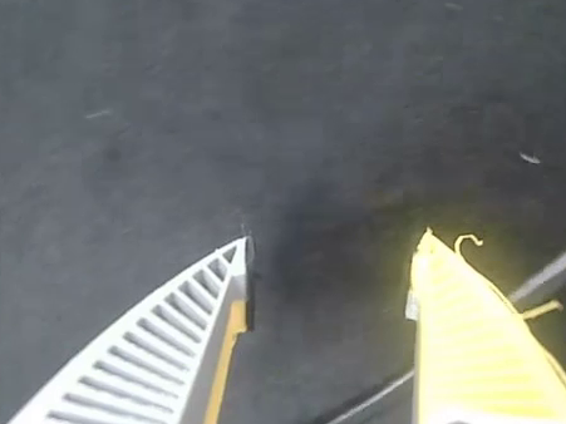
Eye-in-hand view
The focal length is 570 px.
Operator: Could you estimate how far the point at 360,193 is from the camera? [centimeters] Leave out the unit.
Robot: 12.9
Operator: Compare the depth of the point at 57,92 and the point at 526,386; which is closer to the camera?
Robot: point at 526,386
Operator: i need the depth for the point at 272,38
[centimeters] Leave out the unit.
Robot: 12.2
Operator: what's the real distance the point at 526,386 to the point at 393,60
[centimeters] Leave out the unit.
Robot: 7.0
